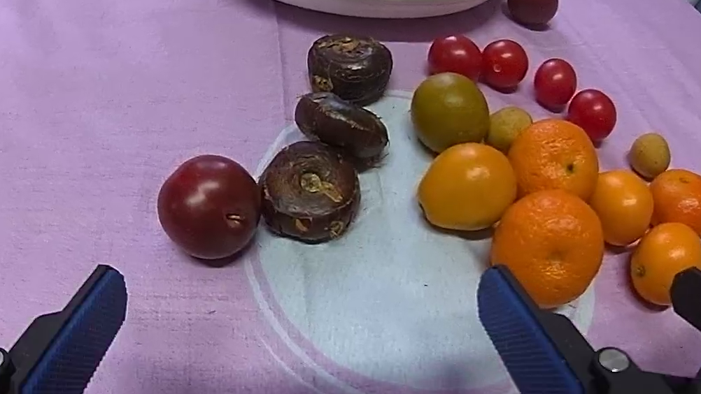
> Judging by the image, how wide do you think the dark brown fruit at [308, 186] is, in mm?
40 mm.
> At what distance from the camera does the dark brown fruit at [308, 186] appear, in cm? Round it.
17 cm.
